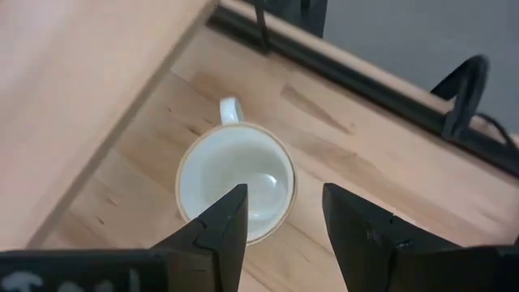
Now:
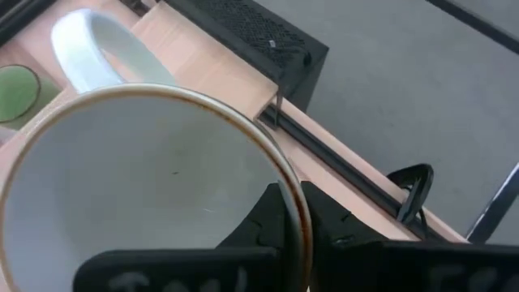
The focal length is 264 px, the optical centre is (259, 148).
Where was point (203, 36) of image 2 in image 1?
out of view
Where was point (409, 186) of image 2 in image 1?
[452, 93]
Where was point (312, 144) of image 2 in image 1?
[313, 61]
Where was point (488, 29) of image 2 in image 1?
out of view
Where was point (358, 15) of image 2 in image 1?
out of view
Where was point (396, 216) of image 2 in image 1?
[440, 133]
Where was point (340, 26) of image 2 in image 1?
out of view
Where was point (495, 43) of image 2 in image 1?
out of view
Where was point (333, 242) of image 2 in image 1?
on the gripper
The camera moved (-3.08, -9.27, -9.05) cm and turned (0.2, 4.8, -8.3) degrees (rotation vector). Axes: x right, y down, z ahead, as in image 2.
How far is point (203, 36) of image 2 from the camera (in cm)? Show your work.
Match in image 1: out of view, so can't triangulate
Depth ≈ 32.7 cm
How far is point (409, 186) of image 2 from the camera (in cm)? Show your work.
Match in image 1: (452, 93)
Lens distortion: small
Corrected for the turn = (452, 93) rotated by (-0.2, -4.8, 8.3) degrees = (425, 122)
Shift in y = 122 − 186 = -64 px
Pixels from centre = 122 − 148 = -26 px
Depth = (focal length × move down − pixels from centre × move ahead) / shift = (264 × (-9.27) − (-26) × (-9.05)) / (-64) = (-2447.28 − 235.3) / (-64) = -2682.58 / (-64) = 41.9 cm
